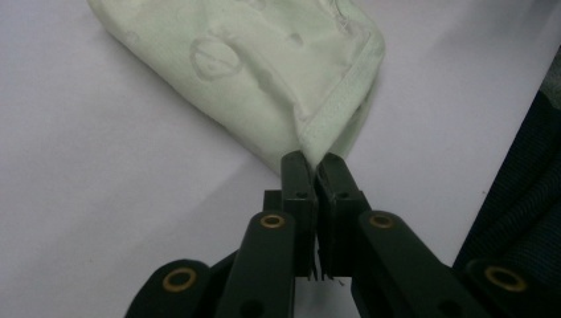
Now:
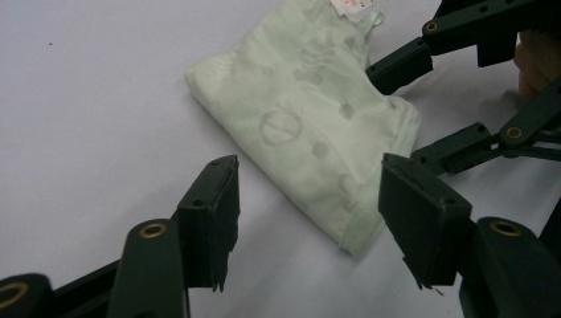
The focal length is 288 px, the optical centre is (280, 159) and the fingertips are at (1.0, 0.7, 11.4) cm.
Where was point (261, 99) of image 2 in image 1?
[189, 23]
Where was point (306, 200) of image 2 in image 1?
[255, 140]
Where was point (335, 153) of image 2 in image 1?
[284, 80]
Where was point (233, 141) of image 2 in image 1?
[161, 78]
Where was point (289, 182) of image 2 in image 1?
[234, 121]
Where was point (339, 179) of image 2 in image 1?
[289, 112]
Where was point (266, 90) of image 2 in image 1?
[194, 12]
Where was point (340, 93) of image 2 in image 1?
[287, 21]
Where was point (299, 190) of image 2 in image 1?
[247, 128]
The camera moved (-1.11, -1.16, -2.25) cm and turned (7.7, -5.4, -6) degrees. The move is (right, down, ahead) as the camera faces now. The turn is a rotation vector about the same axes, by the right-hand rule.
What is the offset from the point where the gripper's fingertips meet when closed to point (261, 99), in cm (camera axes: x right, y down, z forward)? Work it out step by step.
Match in image 1: (189, 23)
Lens distortion: small
Without the rotation = (189, 23) rotated by (-7.7, 5.4, 6) degrees = (234, 64)
Disparity in y = 64 − 99 = -35 px
Pixels from centre = 64 − 159 = -95 px
Depth = (focal length × move down − pixels from centre × move ahead) / disparity = (288 × (-1.16) − (-95) × (-2.25)) / (-35) = (-334.08 − 213.75) / (-35) = -547.83 / (-35) = 15.7 cm
Right of the camera = (x − centre x) × depth / focal length = (261 − 280) × 15.7 / 288 = -1.0 cm
Down from the camera = (y − centre y) × depth / focal length = (99 − 159) × 15.7 / 288 = -3.3 cm
Offset = (right, down, depth) − fingertips = (-1.0, -3.3, 15.7) − (1.0, 0.7, 11.4) = (-2.0, -4.0, 4.3) cm
Between the fingers? no
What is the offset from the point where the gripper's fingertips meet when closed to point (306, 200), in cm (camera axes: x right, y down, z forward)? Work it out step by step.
Match in image 1: (255, 140)
Lens distortion: small
Without the rotation = (255, 140) rotated by (-7.7, 5.4, 6) degrees = (282, 178)
Disparity in x = 282 − 306 = -24 px
Pixels from centre = 282 − 280 = 2 px
Depth = (focal length × move right − pixels from centre × move ahead) / disparity = (288 × (-1.11) − 2 × (-2.25)) / (-24) = (-319.68 − (-4.5)) / (-24) = -315.18 / (-24) = 13.1 cm
Right of the camera = (x − centre x) × depth / focal length = (306 − 280) × 13.1 / 288 = 1.2 cm
Down from the camera = (y − centre y) × depth / focal length = (200 − 159) × 13.1 / 288 = 1.9 cm
Offset = (right, down, depth) − fingertips = (1.2, 1.9, 13.1) − (1.0, 0.7, 11.4) = (0.2, 1.2, 1.7) cm
Between the fingers? maybe
